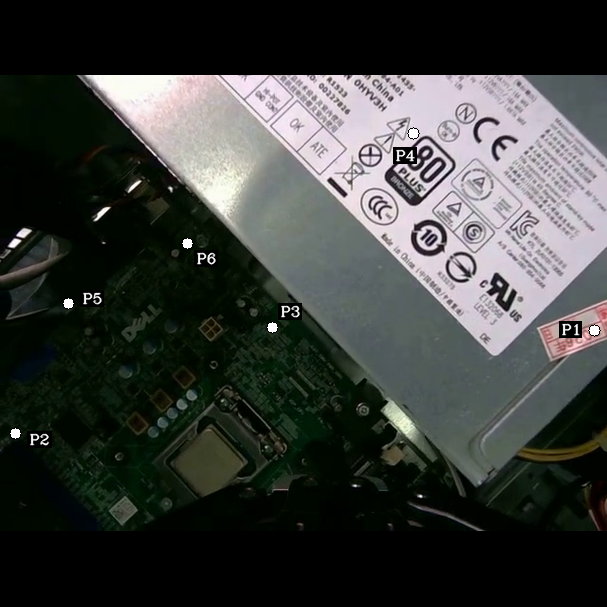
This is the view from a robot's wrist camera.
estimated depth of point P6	0.216 m
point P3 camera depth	0.216 m
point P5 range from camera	0.163 m
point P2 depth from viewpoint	0.214 m
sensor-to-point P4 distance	0.072 m
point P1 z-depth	0.071 m
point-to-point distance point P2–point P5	0.110 m
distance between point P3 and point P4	0.155 m
